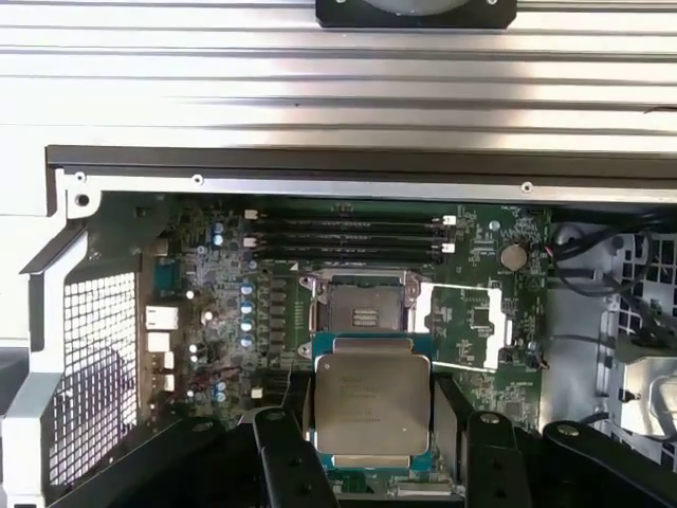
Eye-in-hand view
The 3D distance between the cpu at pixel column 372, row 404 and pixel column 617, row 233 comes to 29.1 centimetres.
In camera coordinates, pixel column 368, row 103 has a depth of 17.2 centimetres.
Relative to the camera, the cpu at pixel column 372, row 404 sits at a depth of 15.5 centimetres.
